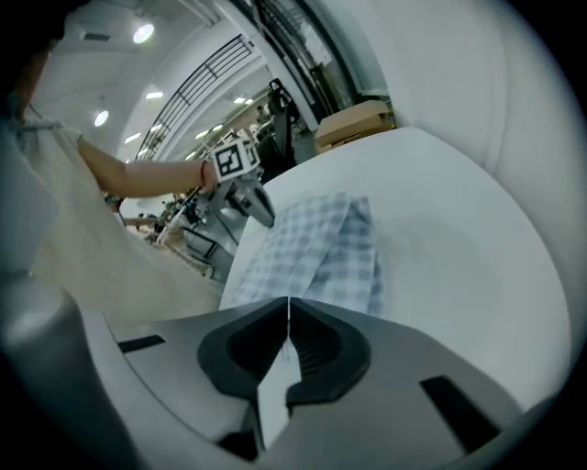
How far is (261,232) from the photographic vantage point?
342 mm

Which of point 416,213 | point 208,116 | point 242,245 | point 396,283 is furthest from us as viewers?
point 208,116

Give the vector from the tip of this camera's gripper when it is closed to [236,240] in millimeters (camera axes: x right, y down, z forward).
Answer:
(-813, 82, 1940)

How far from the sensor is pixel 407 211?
181 millimetres

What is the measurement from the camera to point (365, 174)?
278 millimetres

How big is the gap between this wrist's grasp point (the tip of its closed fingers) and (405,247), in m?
0.17

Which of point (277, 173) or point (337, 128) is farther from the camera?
point (277, 173)

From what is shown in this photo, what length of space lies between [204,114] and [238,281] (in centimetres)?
562.2

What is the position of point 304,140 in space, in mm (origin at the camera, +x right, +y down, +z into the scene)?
(362, -2144, 2948)

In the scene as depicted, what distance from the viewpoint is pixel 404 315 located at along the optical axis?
0.11 metres

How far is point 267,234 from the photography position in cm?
32.5

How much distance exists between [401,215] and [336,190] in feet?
0.49

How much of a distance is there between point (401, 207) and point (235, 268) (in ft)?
1.18

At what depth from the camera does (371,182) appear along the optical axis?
0.26 m

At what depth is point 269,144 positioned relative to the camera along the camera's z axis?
3.047 feet

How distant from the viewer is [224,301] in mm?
265

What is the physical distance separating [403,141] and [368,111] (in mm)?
210

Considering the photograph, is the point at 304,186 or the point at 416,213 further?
the point at 304,186

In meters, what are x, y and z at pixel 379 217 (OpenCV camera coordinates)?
(0.147, -0.023, 0.204)

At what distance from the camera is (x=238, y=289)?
26.0 cm

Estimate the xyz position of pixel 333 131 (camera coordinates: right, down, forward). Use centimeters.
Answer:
(16.2, -37.0, 44.0)

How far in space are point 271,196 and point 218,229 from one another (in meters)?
2.59

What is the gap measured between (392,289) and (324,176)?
0.31 meters

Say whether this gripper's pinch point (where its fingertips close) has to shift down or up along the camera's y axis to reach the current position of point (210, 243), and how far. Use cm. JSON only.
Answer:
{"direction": "down", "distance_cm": 16.9}

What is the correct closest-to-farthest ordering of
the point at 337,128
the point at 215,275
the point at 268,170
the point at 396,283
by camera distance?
the point at 396,283
the point at 337,128
the point at 268,170
the point at 215,275

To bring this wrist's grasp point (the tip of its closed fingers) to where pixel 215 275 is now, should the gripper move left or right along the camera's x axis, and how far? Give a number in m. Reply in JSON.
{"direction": "left", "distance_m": 1.060}

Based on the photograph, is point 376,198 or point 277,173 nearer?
point 376,198
